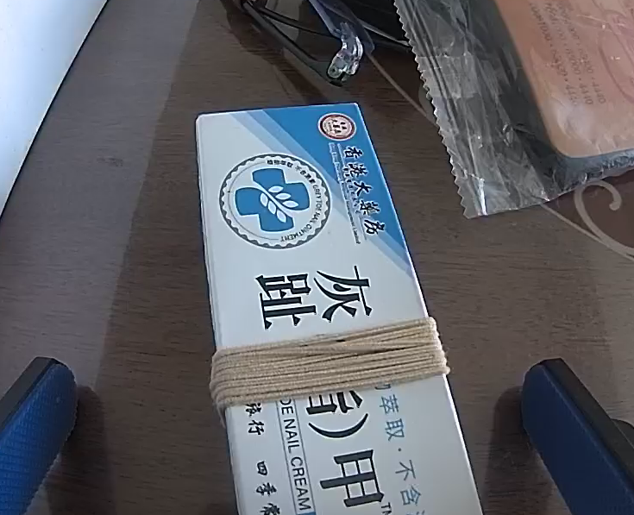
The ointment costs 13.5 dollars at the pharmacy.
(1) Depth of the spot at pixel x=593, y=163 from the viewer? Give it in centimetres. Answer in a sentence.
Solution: Seen from the camera, the spot at pixel x=593, y=163 lies at a depth of 14.5 cm.
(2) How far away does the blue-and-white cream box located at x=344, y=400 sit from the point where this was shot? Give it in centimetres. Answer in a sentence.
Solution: The distance between the lens and the blue-and-white cream box located at x=344, y=400 is 9.2 cm.
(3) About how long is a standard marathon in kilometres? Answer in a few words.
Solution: About 42.2 kilometres
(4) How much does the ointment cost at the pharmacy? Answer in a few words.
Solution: 13.5 dollars
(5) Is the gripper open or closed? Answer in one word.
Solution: Open
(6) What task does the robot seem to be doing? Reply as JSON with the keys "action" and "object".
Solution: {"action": "reaching to grasp", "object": "small box with a band around it"}
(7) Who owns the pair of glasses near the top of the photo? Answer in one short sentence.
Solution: I can't tell from the photo who owns them.
